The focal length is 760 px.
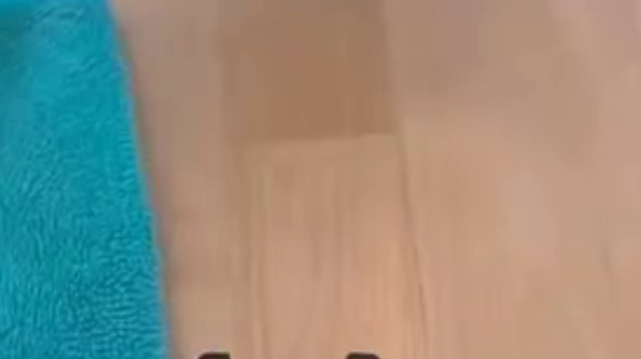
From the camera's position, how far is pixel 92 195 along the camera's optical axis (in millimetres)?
197

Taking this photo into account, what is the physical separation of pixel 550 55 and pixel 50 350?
160 mm

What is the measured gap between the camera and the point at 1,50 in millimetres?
212

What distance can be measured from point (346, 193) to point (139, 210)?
0.181 feet

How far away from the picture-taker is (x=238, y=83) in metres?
0.222

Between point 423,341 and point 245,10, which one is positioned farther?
point 245,10

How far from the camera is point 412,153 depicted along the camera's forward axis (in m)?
0.214

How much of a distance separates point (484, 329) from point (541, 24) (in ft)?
0.309

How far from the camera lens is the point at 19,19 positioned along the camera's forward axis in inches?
8.52

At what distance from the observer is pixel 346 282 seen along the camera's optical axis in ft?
0.643

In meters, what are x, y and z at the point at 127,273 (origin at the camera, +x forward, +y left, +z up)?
(0.188, 0.049, -0.024)

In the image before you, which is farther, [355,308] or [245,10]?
[245,10]

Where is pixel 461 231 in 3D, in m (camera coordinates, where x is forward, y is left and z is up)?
(0.204, -0.036, -0.014)

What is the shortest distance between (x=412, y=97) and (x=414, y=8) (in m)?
0.031

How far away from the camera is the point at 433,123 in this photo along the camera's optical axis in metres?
0.219

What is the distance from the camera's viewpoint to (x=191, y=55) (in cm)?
22.5

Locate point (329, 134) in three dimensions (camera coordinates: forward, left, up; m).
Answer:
(0.215, -0.002, 0.012)

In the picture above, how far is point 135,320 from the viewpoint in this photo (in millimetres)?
183

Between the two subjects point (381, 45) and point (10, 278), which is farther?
point (381, 45)

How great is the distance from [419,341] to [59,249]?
9.5 centimetres

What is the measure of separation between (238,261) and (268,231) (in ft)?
0.038
